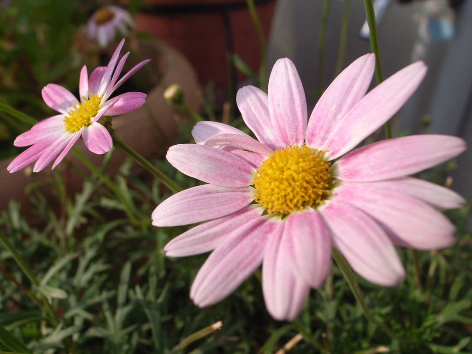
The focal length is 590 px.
[request] open gripper how much for the yellow pollen disc located at x=292, y=180?
[reply] 1.5 centimeters
[request] Estimate the actual length of the pink striped petal located at x=397, y=157.
[reply] 2.1 centimeters
[request] What is the distance between the camera and the yellow pollen disc located at x=292, y=180?
[reply] 10.9 centimeters
[request] Please estimate how far the yellow pollen disc located at x=292, y=180 lies from the pink striped petal located at x=397, y=157.
[reply] 2.3 centimeters
